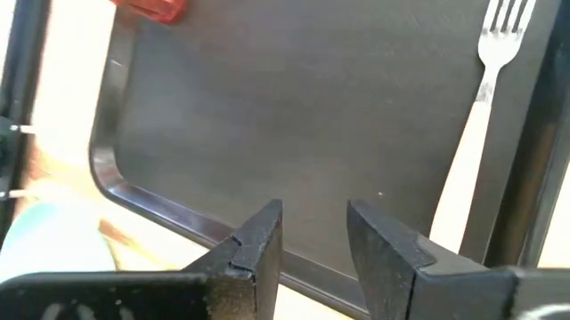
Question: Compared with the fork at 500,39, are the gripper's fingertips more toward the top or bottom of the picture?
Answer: Bottom.

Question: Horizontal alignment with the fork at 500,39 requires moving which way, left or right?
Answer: Right.

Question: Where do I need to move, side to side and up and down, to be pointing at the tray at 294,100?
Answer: Left: 0.7 cm, then up: 1.5 cm.

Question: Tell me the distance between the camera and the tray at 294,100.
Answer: Approx. 26.6 cm.

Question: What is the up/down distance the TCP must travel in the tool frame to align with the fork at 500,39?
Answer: Up: 6.5 cm.

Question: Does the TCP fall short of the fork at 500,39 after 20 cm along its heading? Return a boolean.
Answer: False

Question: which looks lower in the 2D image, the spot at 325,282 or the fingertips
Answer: The spot at 325,282.

